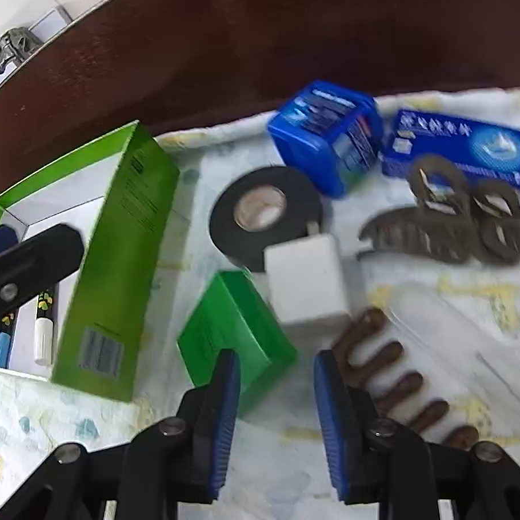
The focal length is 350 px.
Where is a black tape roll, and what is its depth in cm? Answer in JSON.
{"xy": [268, 206], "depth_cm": 22.2}
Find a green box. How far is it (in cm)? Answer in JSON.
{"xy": [230, 317], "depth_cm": 16.5}
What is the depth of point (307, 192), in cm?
21.7
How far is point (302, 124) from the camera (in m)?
0.20
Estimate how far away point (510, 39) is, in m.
0.16
